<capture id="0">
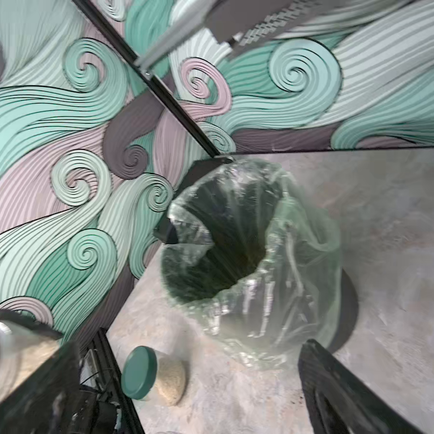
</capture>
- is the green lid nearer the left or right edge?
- Left.
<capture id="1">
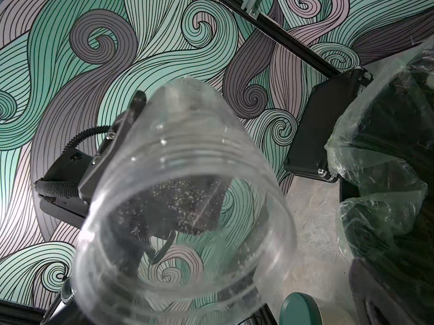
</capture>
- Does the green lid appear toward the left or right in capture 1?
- Right.
